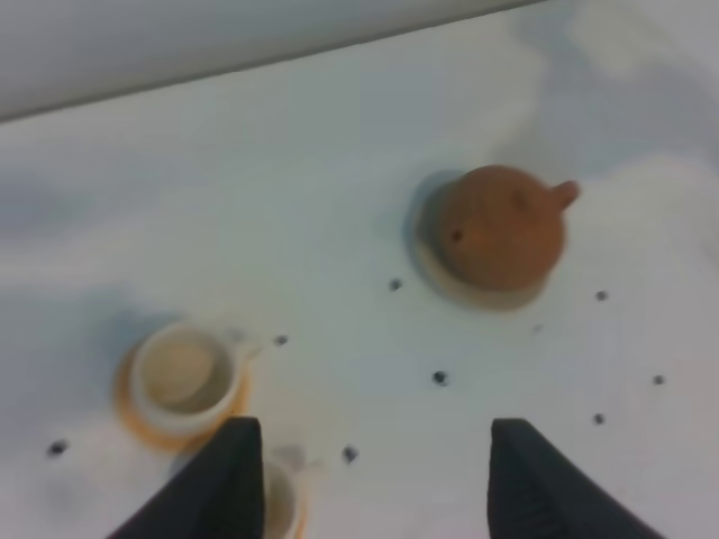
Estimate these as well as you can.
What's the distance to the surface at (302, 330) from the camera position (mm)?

397 mm.

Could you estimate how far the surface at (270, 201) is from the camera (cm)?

42.9 cm.

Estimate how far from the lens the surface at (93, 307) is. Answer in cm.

36.9 cm.

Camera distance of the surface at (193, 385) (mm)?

358 mm.

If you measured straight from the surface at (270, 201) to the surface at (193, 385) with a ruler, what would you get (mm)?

130 mm.

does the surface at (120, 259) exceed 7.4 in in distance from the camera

Yes.

